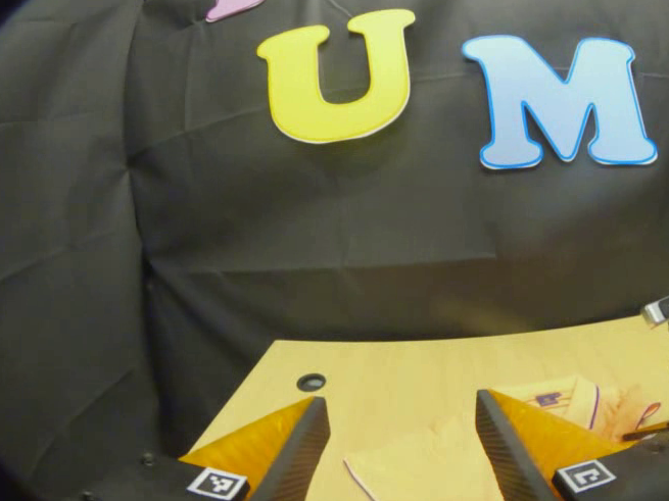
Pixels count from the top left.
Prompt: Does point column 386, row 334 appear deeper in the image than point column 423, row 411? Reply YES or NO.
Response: YES.

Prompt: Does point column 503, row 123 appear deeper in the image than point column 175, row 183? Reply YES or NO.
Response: NO.

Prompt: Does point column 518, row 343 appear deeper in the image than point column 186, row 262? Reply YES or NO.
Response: NO.

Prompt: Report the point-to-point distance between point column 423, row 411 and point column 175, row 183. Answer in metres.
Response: 0.761

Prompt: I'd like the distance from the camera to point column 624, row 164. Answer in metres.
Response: 0.436

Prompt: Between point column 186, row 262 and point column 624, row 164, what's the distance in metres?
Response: 1.033

